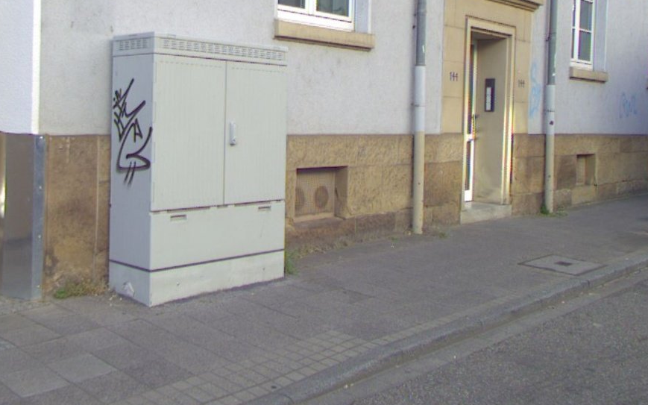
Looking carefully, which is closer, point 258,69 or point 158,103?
point 158,103

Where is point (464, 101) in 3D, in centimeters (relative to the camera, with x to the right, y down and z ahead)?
(170, -121, 939)

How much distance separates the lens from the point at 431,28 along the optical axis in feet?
28.6

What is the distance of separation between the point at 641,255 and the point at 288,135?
3.91 meters

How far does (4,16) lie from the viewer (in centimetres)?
489

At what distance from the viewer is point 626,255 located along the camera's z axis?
8.06m

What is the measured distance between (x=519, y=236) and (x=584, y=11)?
544 centimetres

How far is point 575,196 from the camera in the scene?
12286 mm

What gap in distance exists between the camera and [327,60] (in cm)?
725

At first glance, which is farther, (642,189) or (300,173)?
(642,189)

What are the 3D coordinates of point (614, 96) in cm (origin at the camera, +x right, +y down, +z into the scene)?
(487, -177, 1334)

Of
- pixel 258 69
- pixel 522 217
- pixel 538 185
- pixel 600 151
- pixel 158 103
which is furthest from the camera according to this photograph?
pixel 600 151

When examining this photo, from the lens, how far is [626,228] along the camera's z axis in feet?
32.3

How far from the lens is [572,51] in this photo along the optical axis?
38.8 ft

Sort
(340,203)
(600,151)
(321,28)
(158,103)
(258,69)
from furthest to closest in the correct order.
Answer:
(600,151)
(340,203)
(321,28)
(258,69)
(158,103)

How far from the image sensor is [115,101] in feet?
17.3

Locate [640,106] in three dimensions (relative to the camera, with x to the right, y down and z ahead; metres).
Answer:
(5.75, -1.74, 14.49)

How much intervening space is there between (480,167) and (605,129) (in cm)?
349

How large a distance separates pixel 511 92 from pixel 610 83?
11.9ft

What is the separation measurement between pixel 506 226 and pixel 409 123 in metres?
1.89

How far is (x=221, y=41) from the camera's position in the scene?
537 centimetres

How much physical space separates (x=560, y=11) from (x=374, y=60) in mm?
4786

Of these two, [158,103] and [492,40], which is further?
[492,40]
